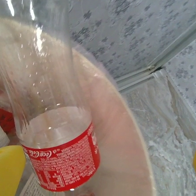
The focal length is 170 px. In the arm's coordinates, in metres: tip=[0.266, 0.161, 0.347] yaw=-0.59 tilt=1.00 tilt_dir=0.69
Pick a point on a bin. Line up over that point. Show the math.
Bin: pixel (126, 130)
Spot straight below the gripper: (84, 163)
Gap right in the picture ≈ 0.038 m
Gap up in the picture ≈ 0.030 m
Picture right, in the arm's axes = (cos(yaw), sin(yaw)) = (cos(-0.59), sin(-0.59)) = (0.831, -0.556)
Picture up, in the arm's axes = (-sin(yaw), cos(yaw)) = (0.556, 0.831)
Move = gap right × picture right + gap up × picture up = 0.038 × (0.831, -0.556) + 0.030 × (0.556, 0.831) = (0.048, 0.004) m
Target = tip + move = (0.266, 0.161) + (0.048, 0.004) = (0.314, 0.165) m
Distance to move = √(0.048² + 0.004²) = 0.048 m
Lined up already (within 0.02 m)? 0.048 ≥ 0.02, so no
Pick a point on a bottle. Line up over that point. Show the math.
Bottle: pixel (57, 148)
Spot straight below the gripper: (84, 163)
Gap right in the picture ≈ -0.021 m
Gap up in the picture ≈ 0.009 m
Picture right, in the arm's axes = (cos(yaw), sin(yaw)) = (cos(-0.59), sin(-0.59)) = (0.831, -0.556)
Picture up, in the arm's axes = (-sin(yaw), cos(yaw)) = (0.556, 0.831)
Move = gap right × picture right + gap up × picture up = -0.021 × (0.831, -0.556) + 0.009 × (0.556, 0.831) = (-0.012, 0.019) m
Target = tip + move = (0.266, 0.161) + (-0.012, 0.019) = (0.254, 0.180) m
Distance to move = √((-0.012)² + 0.019²) = 0.022 m
Lined up already (within 0.02 m)? 0.022 ≥ 0.02, so no
